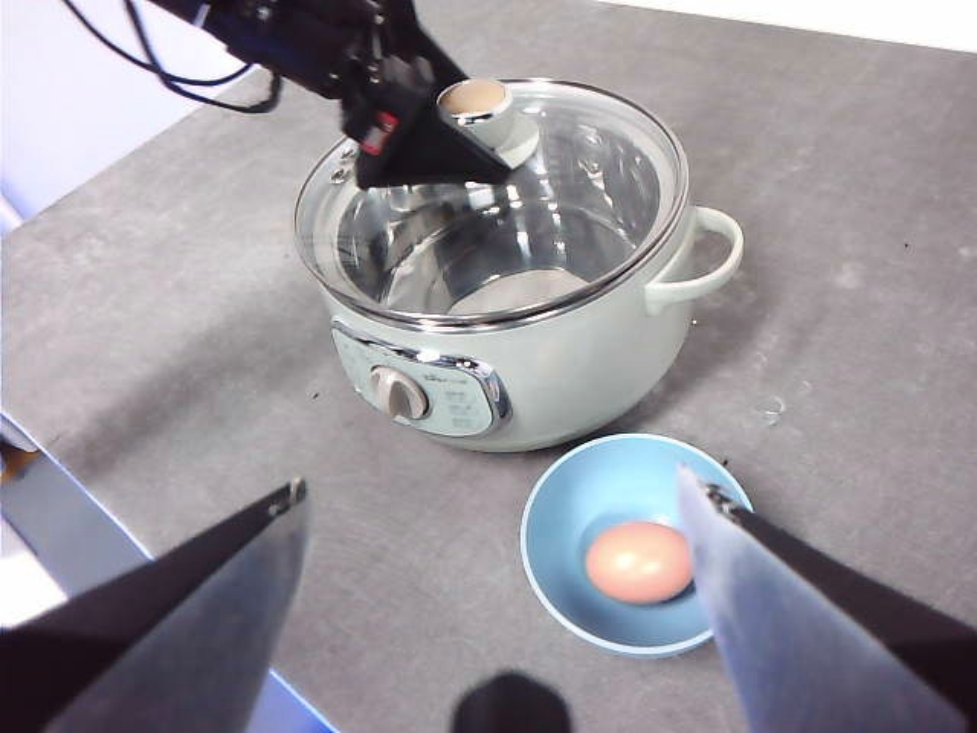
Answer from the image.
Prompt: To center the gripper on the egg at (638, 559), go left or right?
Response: Right.

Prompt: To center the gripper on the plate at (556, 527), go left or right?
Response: Right.

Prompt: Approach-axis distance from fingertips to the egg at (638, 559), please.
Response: Roughly 0.186m.

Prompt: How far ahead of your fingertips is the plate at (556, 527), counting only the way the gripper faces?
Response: Roughly 0.214m.

